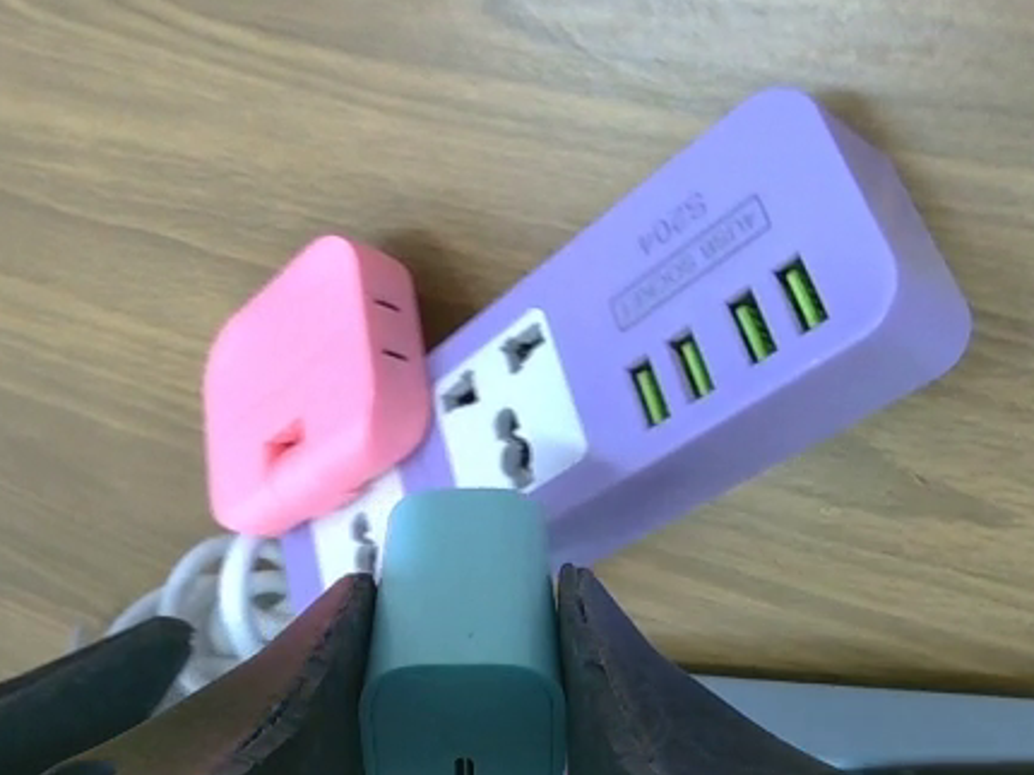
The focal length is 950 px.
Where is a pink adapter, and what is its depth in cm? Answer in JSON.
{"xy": [318, 403], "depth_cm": 20.2}
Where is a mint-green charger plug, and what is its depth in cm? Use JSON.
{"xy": [462, 725], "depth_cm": 12.6}
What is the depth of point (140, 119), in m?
0.254
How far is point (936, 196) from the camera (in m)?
0.173
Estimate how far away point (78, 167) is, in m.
0.272
